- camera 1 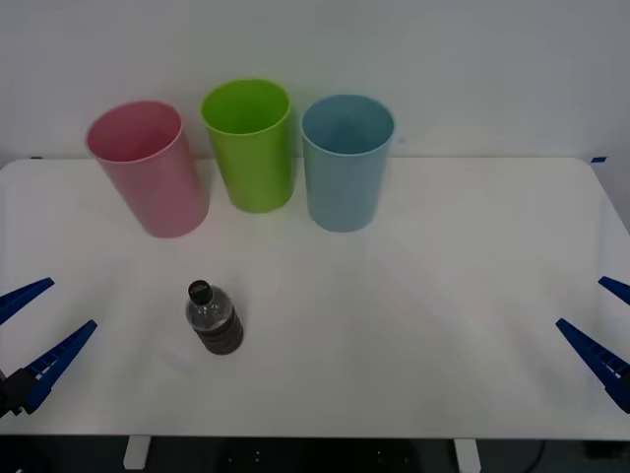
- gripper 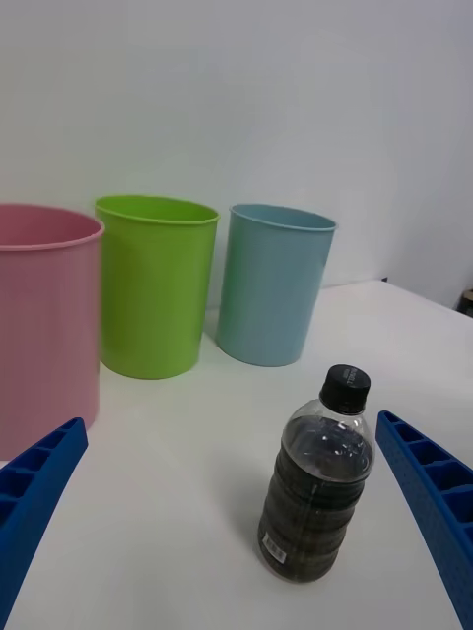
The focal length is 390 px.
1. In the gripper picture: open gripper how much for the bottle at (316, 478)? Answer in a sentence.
Width-wise, the bottle at (316, 478) comes in at 6.5 cm.
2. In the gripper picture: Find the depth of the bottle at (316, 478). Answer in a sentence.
From where the picture was taken, the bottle at (316, 478) is about 26.8 cm away.
